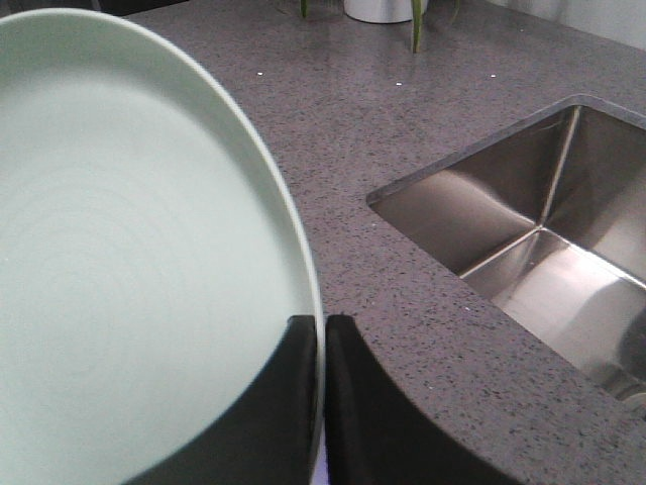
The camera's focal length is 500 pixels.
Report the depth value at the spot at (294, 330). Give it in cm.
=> ~10.4 centimeters.
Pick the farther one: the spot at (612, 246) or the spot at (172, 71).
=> The spot at (612, 246).
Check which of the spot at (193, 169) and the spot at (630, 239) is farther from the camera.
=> The spot at (630, 239).
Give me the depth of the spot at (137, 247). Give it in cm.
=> ~15.4 centimeters.
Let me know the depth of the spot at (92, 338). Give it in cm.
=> ~15.6 centimeters.
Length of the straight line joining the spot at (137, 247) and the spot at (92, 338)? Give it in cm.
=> ~3.2 centimeters.
